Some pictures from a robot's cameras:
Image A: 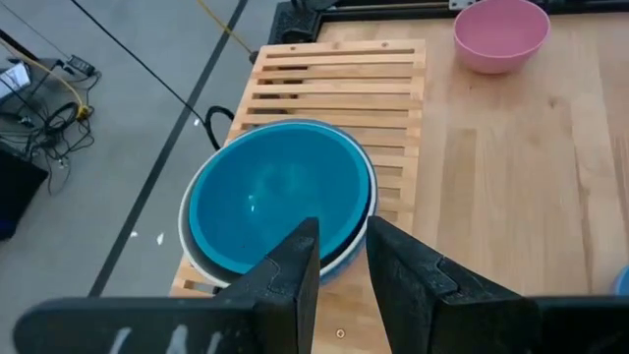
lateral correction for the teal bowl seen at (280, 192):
Left
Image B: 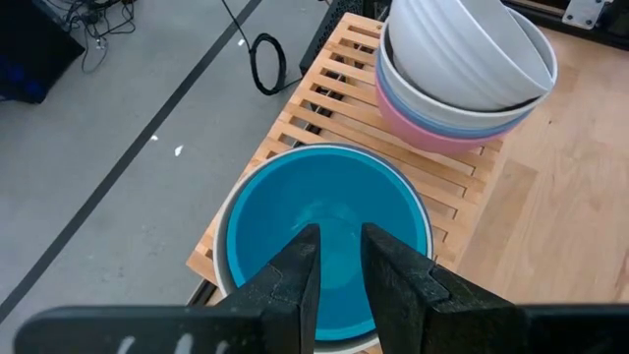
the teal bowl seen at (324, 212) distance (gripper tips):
187 millimeters
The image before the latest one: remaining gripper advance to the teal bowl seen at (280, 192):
195 millimeters
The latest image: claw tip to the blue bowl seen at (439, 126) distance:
198 millimeters
